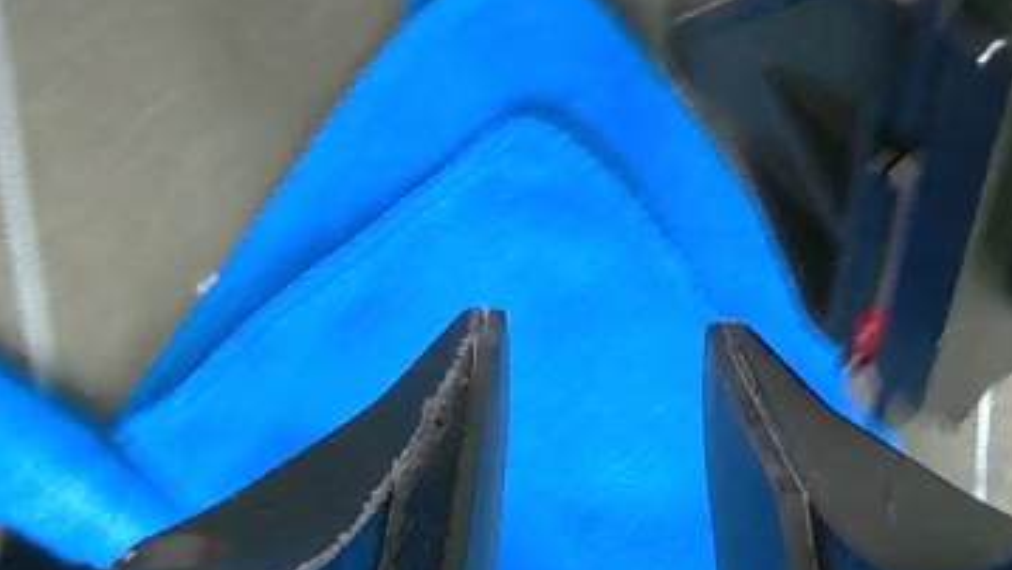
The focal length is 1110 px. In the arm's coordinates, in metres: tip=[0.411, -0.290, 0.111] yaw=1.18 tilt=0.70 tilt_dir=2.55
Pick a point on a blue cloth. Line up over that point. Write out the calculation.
Blue cloth: at (517, 167)
Spot straight below the gripper: (539, 211)
Error right in the picture ≈ -0.004 m
Error up in the picture ≈ 0.009 m
Picture right, in the arm's axes = (cos(yaw), sin(yaw)) = (cos(1.18), sin(1.18)) = (0.381, 0.925)
Picture up, in the arm's axes = (-sin(yaw), cos(yaw)) = (-0.925, 0.381)
Move = error right × picture right + error up × picture up = -0.004 × (0.381, 0.925) + 0.009 × (-0.925, 0.381) = (-0.010, 0.000) m
Goal = tip + move = (0.411, -0.290) + (-0.010, 0.000) = (0.401, -0.290) m
Length of the move = √((-0.010)² + 0.000²) = 0.010 m
Lined up already (within 0.02 m)? 0.010 < 0.02, so yes
